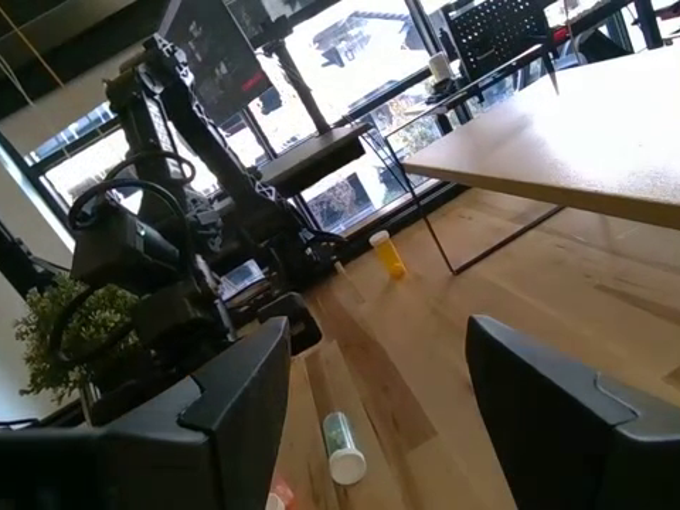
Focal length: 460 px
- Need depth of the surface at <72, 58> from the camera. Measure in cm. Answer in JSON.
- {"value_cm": 290.6}
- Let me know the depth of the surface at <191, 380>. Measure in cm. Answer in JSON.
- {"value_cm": 7.3}
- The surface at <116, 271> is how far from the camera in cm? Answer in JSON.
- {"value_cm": 34.2}
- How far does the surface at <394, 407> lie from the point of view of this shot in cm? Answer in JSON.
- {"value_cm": 38.8}
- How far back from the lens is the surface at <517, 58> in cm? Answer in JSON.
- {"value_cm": 238.2}
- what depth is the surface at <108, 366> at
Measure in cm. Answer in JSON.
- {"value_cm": 60.5}
